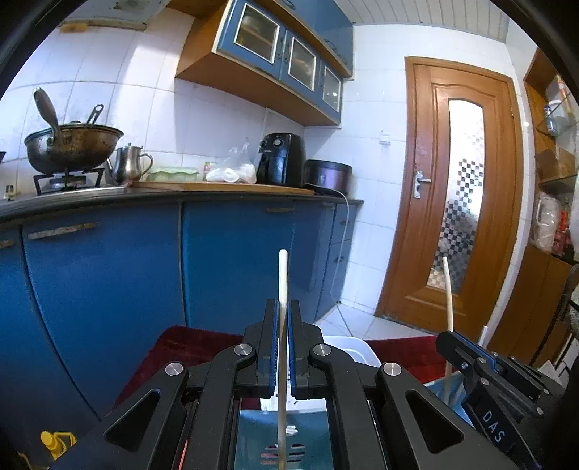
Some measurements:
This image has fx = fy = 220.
What's nearer the camera in this picture, the point at (199, 190) or the point at (454, 291)?

The point at (199, 190).

What's nearer the camera in this picture, the point at (419, 198) or the point at (365, 267)?

The point at (419, 198).

Estimate depth: the point at (406, 144). Round it.

1.17 metres.

what is distance of the point at (414, 101) to the camera
Round it.

1.06 metres.

Kindly provide the distance between the point at (199, 190) and the point at (365, 267). Round it.

1.30 metres.

Give the depth of the point at (410, 294) relative to the camera. Round it.

1.32 metres.

Measure the point at (454, 291) to the point at (410, 294), straight line. Round it.

0.32 metres.

